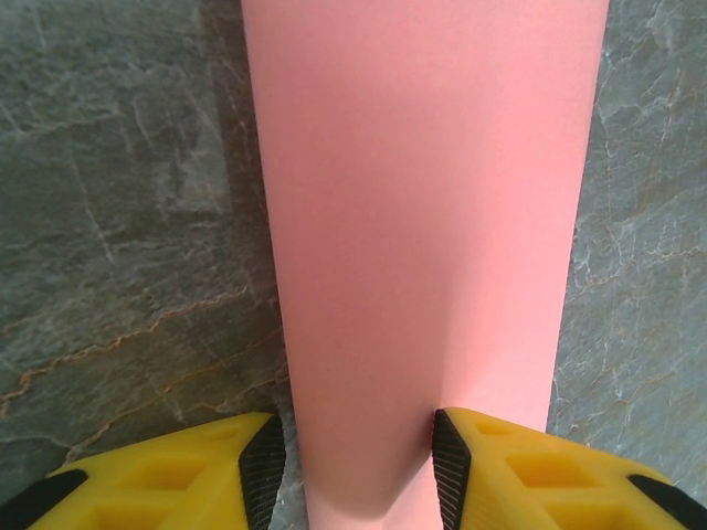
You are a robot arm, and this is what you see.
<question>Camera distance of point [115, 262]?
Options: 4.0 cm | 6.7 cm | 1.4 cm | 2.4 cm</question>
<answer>6.7 cm</answer>
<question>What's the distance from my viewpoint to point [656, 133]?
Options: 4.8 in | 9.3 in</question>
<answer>4.8 in</answer>
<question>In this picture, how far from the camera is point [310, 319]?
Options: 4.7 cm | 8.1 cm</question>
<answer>8.1 cm</answer>
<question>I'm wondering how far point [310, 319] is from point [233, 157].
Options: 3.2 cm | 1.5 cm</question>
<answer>3.2 cm</answer>
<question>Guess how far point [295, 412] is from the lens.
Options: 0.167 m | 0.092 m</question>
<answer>0.092 m</answer>
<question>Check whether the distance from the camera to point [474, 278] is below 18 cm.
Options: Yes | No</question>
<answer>Yes</answer>
